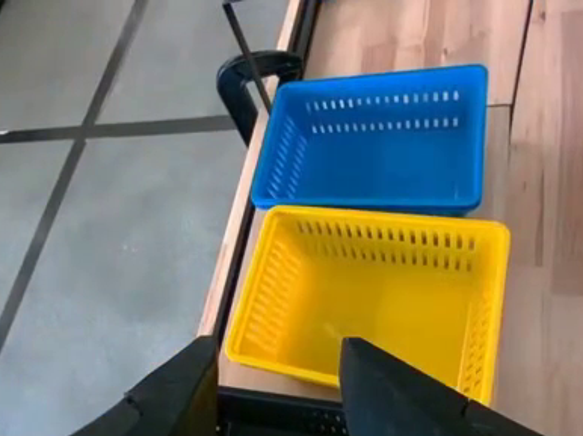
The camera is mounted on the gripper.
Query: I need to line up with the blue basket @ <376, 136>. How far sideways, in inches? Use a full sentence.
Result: Taken left-right from the claw, the blue basket @ <376, 136> is located 3.9 inches to the right.
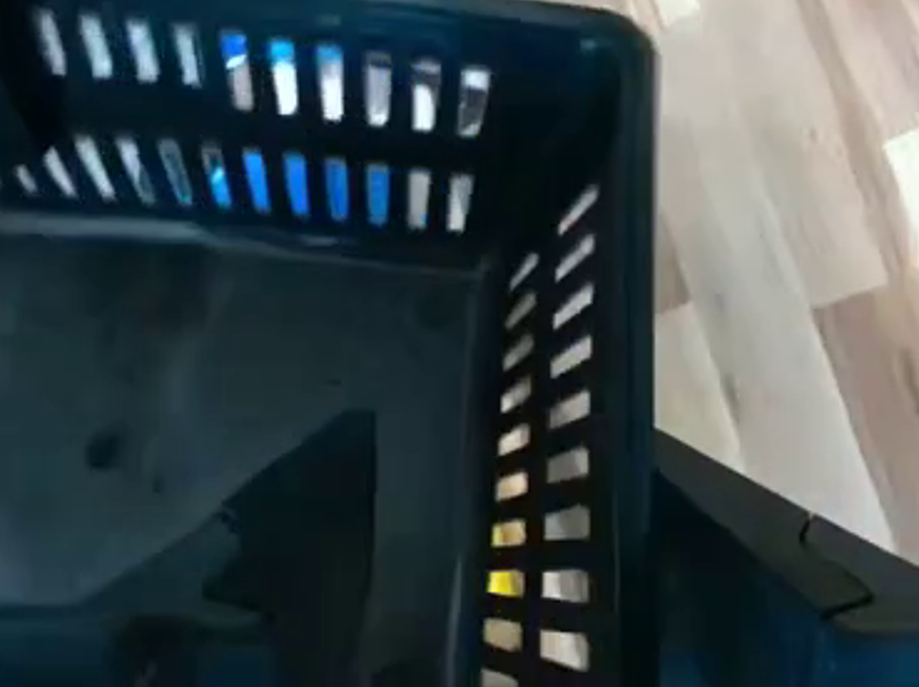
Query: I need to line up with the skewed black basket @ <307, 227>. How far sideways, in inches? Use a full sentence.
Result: Taken left-right from the claw, the skewed black basket @ <307, 227> is located 1.4 inches to the left.
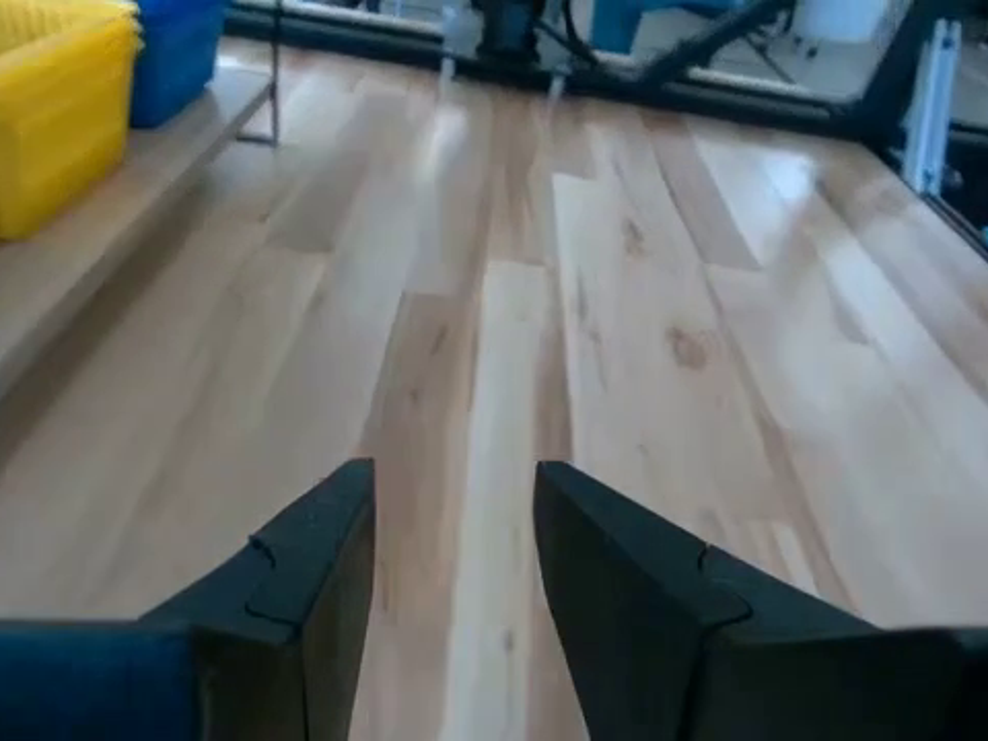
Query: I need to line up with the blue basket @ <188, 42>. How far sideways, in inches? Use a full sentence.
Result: Taken left-right from the claw, the blue basket @ <188, 42> is located 5.1 inches to the left.
